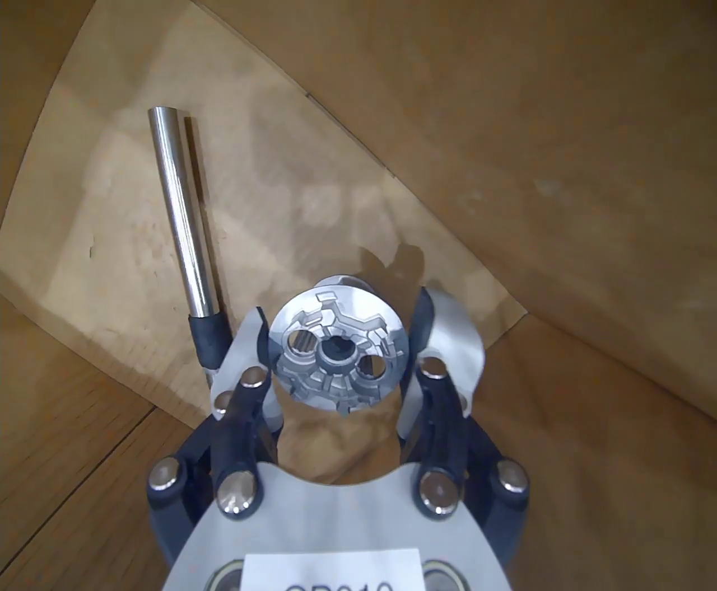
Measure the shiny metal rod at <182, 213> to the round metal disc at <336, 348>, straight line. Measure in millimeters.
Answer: 103 millimeters
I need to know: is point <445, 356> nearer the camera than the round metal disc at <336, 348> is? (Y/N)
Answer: Y
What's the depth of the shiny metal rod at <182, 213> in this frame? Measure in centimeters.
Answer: 13.4 centimeters
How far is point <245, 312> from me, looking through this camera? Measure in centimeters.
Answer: 16.5 centimeters
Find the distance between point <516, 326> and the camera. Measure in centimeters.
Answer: 16.1 centimeters
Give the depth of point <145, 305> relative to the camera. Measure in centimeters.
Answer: 16.5 centimeters
